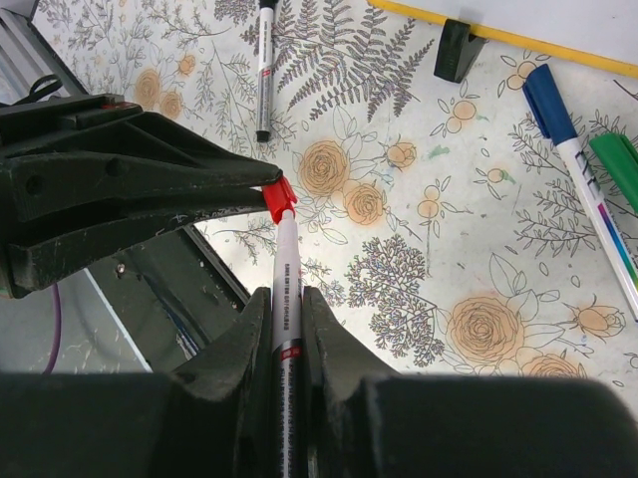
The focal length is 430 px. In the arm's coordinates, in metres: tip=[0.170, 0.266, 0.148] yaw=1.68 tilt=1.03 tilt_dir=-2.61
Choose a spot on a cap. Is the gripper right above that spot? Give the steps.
Cap: at (625, 164)
Going straight down, the gripper lands at: (421, 276)
Error right in the image ≈ 0.102 m
Error up in the image ≈ 0.056 m
Image right, in the arm's axes = (cos(yaw), sin(yaw)) = (cos(1.68), sin(1.68)) = (-0.109, 0.994)
Image up, in the arm's axes = (-sin(yaw), cos(yaw)) = (-0.994, -0.109)
Move = error right · image right + error up · image up = 0.102 · (-0.109, 0.994) + 0.056 · (-0.994, -0.109) = (-0.067, 0.095) m
Goal = tip + move = (0.170, 0.266) + (-0.067, 0.095) = (0.103, 0.361) m
Distance to move = √((-0.067)² + 0.095²) = 0.116 m
Lined up (within 0.02 m)? 0.116 ≥ 0.02, so no
